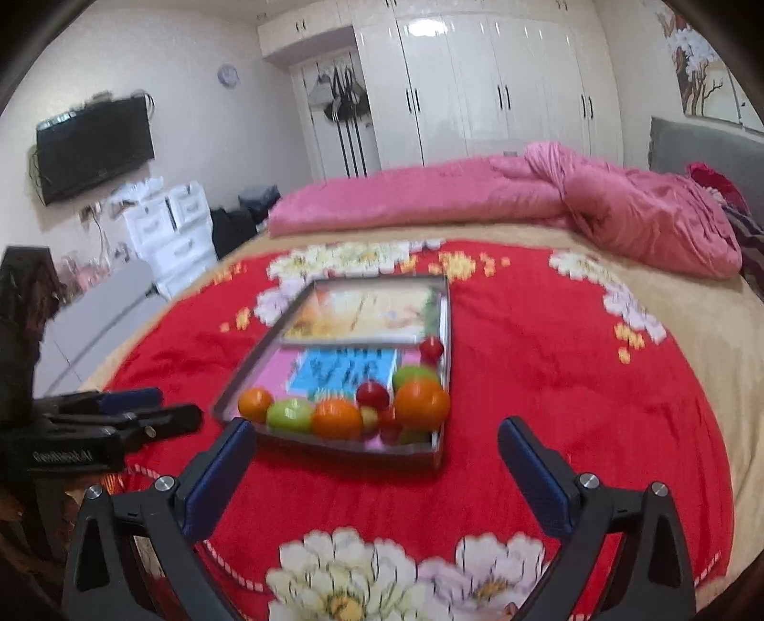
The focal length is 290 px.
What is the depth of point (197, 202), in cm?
130.8
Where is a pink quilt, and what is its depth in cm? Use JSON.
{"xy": [592, 201], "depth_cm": 45.1}
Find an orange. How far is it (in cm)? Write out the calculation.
Pixel: (423, 404)
Endpoints: (394, 403), (450, 403)
Size in pixels = 450 - 394 = 56 px
Physical size ≈ 4.1 cm
Distance = focal length · physical size / size in pixels = 290 · 4.1 / 56 = 21.2 cm
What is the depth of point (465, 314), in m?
0.38
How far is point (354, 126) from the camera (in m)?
2.71
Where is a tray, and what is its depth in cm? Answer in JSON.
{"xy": [301, 335], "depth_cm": 37.7}
